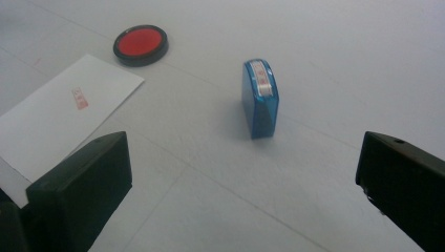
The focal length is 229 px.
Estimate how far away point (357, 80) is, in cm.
24.6
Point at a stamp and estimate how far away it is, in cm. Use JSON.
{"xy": [262, 97], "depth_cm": 17.6}
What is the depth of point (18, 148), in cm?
22.5
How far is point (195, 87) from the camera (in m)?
0.255
